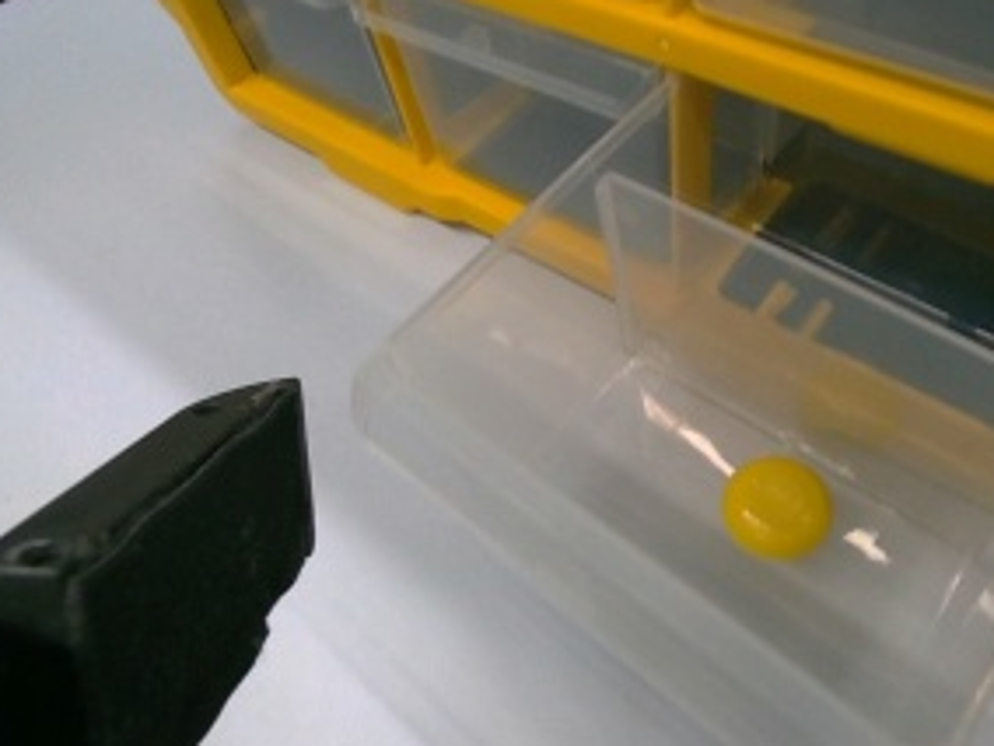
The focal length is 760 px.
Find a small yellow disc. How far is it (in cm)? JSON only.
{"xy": [778, 499], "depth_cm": 19.9}
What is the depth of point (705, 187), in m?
0.23
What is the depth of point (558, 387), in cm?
22.8
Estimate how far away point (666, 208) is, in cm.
17.1
